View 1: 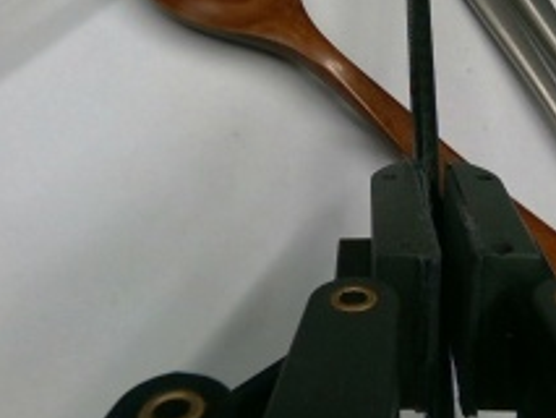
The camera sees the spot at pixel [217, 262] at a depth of 5.4 in.
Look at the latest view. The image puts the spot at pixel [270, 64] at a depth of 6.5 in.
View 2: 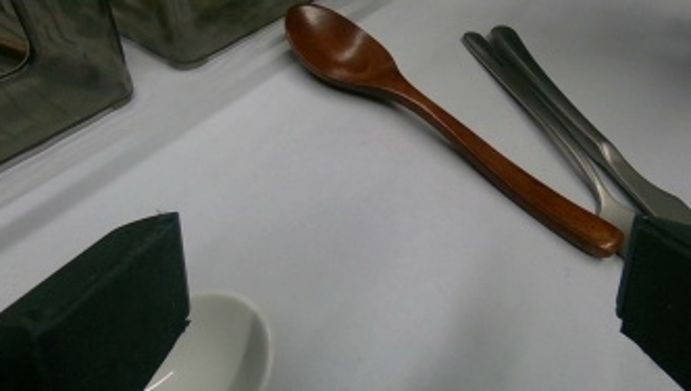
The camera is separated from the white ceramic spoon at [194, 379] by 4.9 in.
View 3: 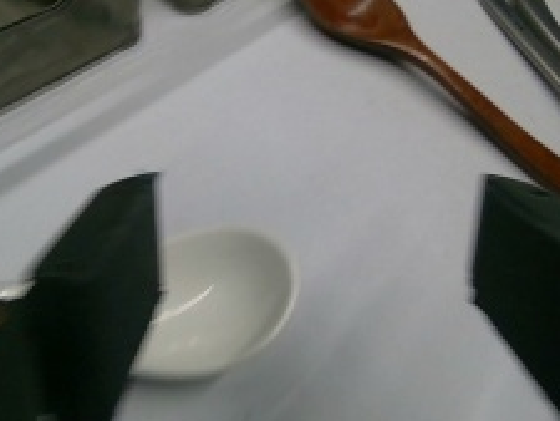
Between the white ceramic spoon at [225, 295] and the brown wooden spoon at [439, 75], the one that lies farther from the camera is the brown wooden spoon.
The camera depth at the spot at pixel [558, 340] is 3.0 in.
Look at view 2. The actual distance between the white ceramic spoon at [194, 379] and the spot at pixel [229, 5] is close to 6.6 in.
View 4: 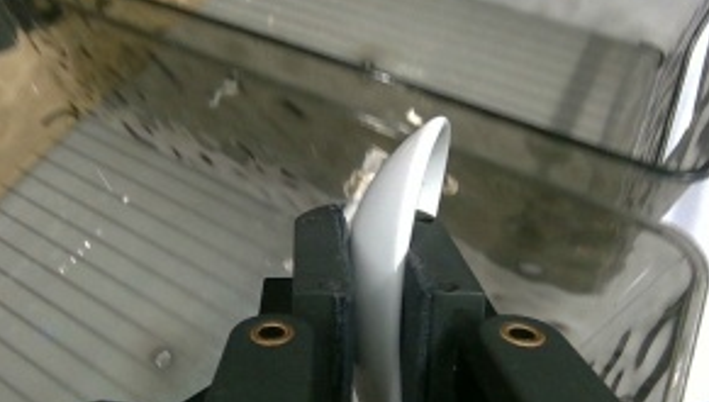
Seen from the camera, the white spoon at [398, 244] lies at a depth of 3.7 in.
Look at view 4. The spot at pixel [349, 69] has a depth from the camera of 6.2 in.
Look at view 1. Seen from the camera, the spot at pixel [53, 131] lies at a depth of 6.1 in.
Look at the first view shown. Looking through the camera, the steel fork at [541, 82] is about 6.1 in away.
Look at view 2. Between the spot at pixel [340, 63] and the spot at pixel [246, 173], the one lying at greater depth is the spot at pixel [340, 63].
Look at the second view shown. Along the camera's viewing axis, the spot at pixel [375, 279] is 5.9 in out.
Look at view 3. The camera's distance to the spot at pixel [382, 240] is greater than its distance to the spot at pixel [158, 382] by 1.4 in.
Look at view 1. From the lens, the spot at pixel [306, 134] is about 6.0 in away.
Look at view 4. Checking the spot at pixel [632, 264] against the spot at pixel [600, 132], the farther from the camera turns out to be the spot at pixel [600, 132].
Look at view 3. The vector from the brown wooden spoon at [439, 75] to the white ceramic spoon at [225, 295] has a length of 5.1 in.
